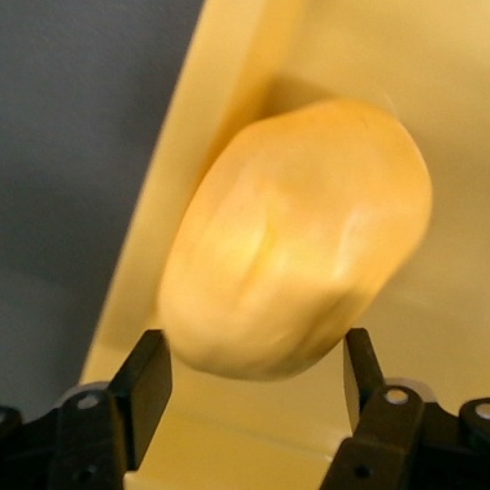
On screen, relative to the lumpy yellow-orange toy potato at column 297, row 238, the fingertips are lower.
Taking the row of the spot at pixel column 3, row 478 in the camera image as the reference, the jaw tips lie above it.
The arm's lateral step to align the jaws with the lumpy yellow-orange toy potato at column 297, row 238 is 1.3 centimeters to the right.
